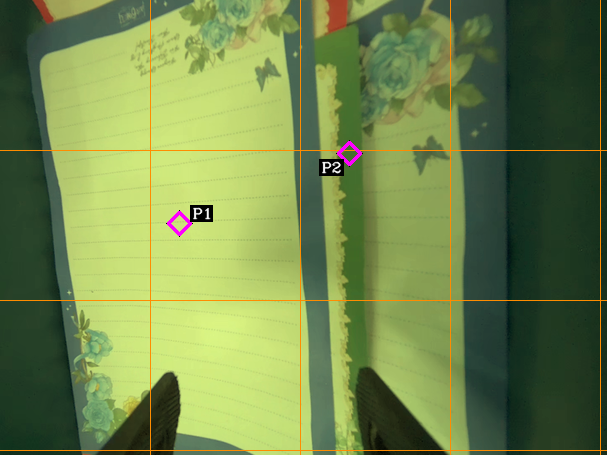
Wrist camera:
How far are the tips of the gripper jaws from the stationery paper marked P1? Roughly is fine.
around 9 cm

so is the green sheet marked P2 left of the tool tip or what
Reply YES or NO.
NO

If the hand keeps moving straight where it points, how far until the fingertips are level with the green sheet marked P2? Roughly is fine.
around 5 cm

